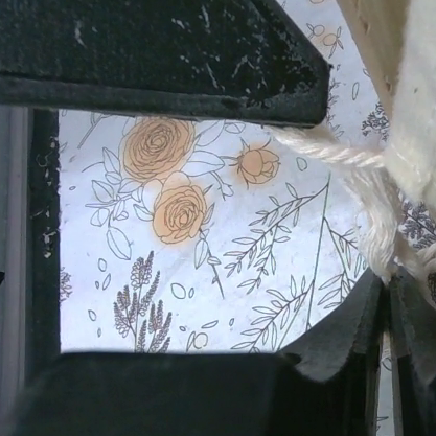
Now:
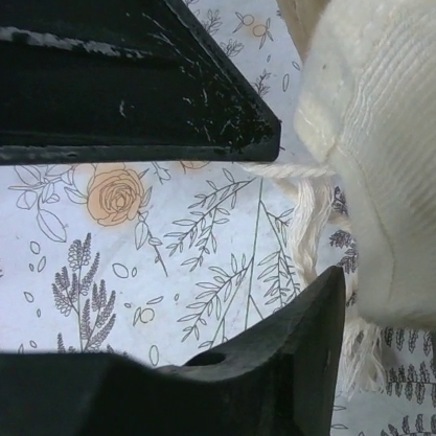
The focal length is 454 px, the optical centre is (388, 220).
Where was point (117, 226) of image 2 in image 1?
[178, 244]
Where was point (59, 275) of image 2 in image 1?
[120, 294]
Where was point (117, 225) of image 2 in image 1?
[179, 243]
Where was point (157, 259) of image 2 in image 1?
[214, 280]
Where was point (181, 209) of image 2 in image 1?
[241, 227]
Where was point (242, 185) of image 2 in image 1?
[305, 201]
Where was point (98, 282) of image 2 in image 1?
[156, 303]
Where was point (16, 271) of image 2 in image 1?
[83, 288]
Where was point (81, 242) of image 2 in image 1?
[143, 260]
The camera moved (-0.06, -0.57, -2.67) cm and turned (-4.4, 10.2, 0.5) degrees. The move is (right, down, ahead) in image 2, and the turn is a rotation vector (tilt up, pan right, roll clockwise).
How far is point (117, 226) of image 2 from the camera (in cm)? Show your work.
Match in image 1: (178, 244)
Lens distortion: small
Corrected for the turn = (178, 244) rotated by (4.4, -10.2, -0.5) degrees = (70, 212)
Parallax in x = 70 - 117 = -47 px
Pixels from centre = 70 - 388 = -318 px
Depth = (focal length * move right - pixels from centre * move ahead) / parallax = (454 * (-0.06) - (-318) * (-2.67)) / (-47) = (-27.24 - 849.06) / (-47) = -876.3 / (-47) = 18.6 cm
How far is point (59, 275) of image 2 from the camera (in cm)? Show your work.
Match in image 1: (120, 294)
Lens distortion: too large to triangulate
Depth by eye ~ 19.2 cm
